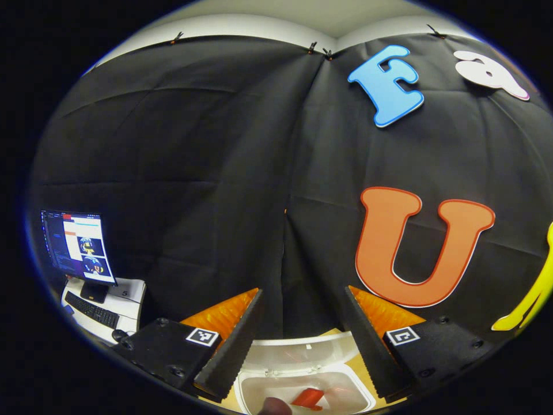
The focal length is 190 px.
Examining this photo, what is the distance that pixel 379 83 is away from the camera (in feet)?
1.211

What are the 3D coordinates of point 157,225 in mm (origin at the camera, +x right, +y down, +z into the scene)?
(-461, 72, 598)

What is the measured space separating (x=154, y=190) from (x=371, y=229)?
0.711m

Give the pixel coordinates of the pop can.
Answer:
[309, 397]

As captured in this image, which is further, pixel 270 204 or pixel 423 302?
pixel 270 204

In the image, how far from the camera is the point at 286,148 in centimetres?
60.8

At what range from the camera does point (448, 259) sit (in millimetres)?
234

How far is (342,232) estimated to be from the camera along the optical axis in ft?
1.565

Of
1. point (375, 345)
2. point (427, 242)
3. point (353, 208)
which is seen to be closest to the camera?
point (375, 345)

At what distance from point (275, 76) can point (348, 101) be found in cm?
32.2

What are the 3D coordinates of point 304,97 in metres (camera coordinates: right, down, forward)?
(0.084, -0.477, 0.585)

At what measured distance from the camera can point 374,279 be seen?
14.92 inches

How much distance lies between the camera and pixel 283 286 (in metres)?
0.642

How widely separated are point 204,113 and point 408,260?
78.8 centimetres

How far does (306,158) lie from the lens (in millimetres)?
580

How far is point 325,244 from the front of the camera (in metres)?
0.516

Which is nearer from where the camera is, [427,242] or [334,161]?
[427,242]

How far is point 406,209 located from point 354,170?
192 millimetres
